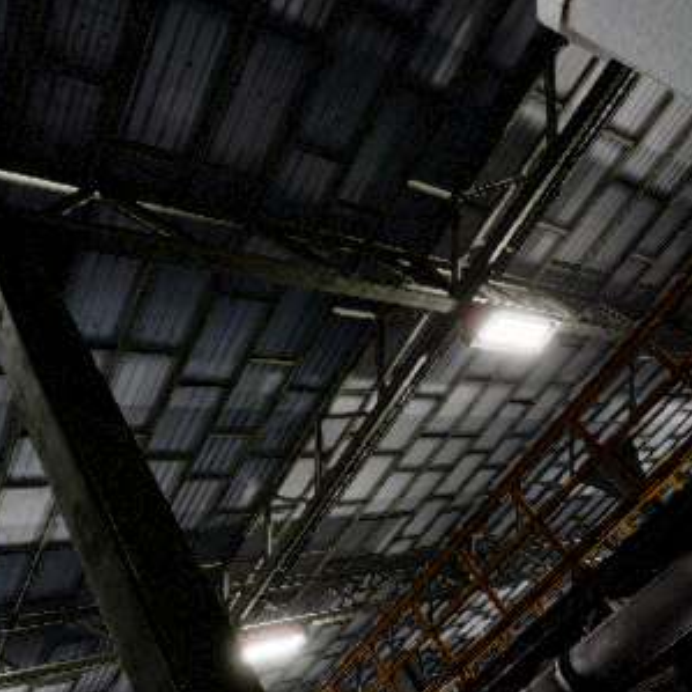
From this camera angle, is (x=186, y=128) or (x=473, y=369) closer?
(x=186, y=128)

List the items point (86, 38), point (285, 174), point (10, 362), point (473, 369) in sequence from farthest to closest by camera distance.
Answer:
point (473, 369) → point (285, 174) → point (86, 38) → point (10, 362)

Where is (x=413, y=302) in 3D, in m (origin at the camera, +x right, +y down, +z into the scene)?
(0.78, -0.46, 9.47)

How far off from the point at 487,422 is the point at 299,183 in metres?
7.90

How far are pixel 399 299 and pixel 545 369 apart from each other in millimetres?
6662

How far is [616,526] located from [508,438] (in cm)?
509

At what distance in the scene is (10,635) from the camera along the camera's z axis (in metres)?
11.3

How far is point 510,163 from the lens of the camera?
35.0ft

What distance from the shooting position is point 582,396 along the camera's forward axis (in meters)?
7.63

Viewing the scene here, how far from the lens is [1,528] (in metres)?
9.72

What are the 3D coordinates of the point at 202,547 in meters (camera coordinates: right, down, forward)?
(-2.60, 3.65, 12.74)

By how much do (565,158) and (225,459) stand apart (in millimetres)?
6213

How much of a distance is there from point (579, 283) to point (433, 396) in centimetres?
310

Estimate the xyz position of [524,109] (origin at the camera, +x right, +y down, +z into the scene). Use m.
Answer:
(2.14, -2.80, 10.18)

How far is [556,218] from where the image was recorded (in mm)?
12041

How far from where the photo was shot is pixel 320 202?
9272 millimetres

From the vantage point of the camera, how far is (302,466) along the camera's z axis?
41.8 feet

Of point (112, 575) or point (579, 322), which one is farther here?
point (579, 322)

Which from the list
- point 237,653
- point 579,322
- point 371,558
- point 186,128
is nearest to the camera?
point 237,653

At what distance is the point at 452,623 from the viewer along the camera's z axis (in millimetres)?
23207

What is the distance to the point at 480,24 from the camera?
8978mm

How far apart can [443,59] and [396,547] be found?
37.1ft

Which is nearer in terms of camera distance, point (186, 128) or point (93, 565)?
point (93, 565)
